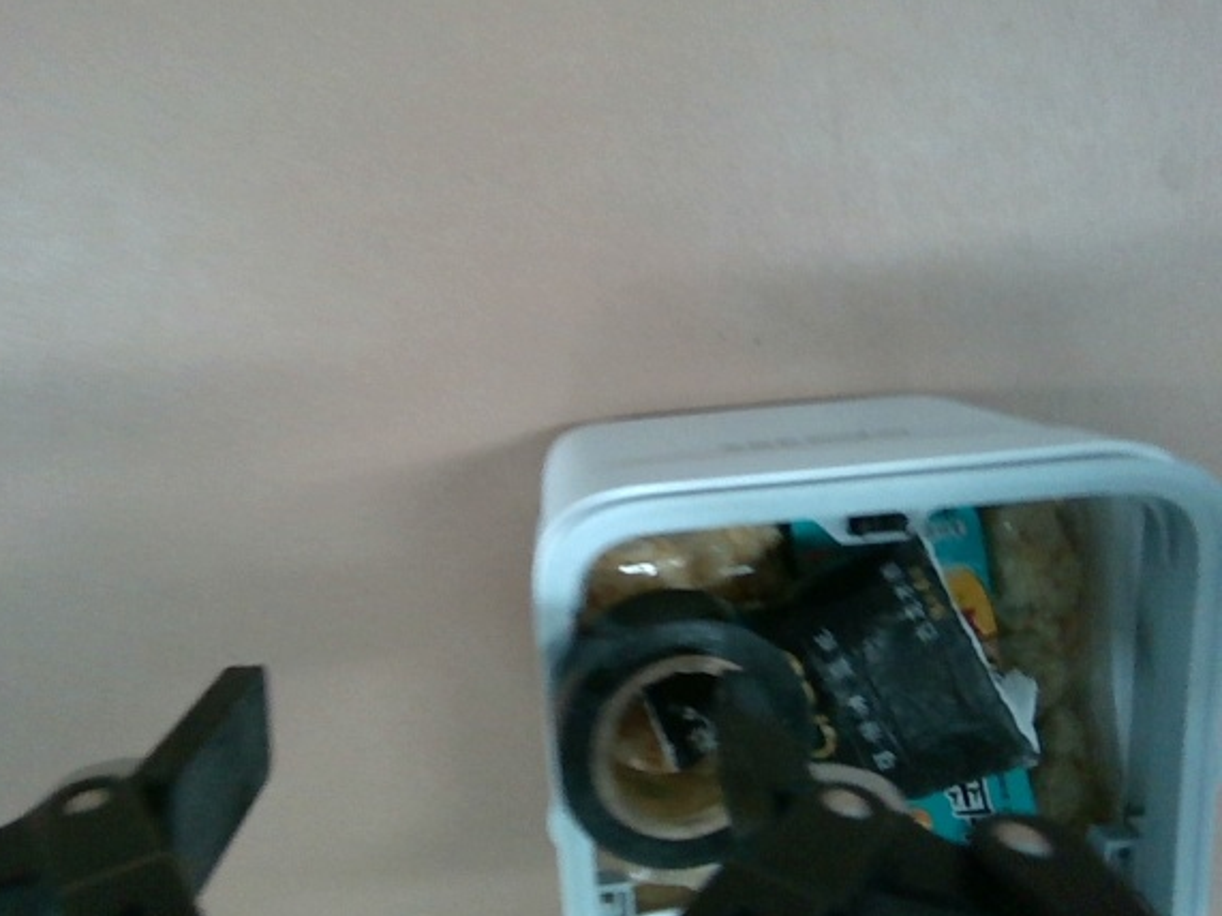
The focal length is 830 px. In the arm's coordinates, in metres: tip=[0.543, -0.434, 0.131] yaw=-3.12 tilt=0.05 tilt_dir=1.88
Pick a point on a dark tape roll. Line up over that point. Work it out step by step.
Dark tape roll: at (662, 636)
Where the gripper would land: (510, 540)
Error right in the image ≈ 0.033 m
Error up in the image ≈ 0.018 m, ignoring height (the point only appears below the landing spot because of the viewpoint)
Image right, in the arm's axes = (cos(yaw), sin(yaw)) = (cos(-3.12), sin(-3.12)) = (-1.000, -0.022)
Image up, in the arm's axes = (-sin(yaw), cos(yaw)) = (0.022, -1.000)
Move = error right × image right + error up × image up = 0.033 × (-1.000, -0.022) + 0.018 × (0.022, -1.000) = (-0.033, -0.019) m
New position = tip + move = (0.543, -0.434) + (-0.033, -0.019) = (0.510, -0.453) m
Distance to move = √((-0.033)² + (-0.019)²) = 0.038 m
Lined up before the move (within 0.02 m)? 0.038 ≥ 0.02, so no
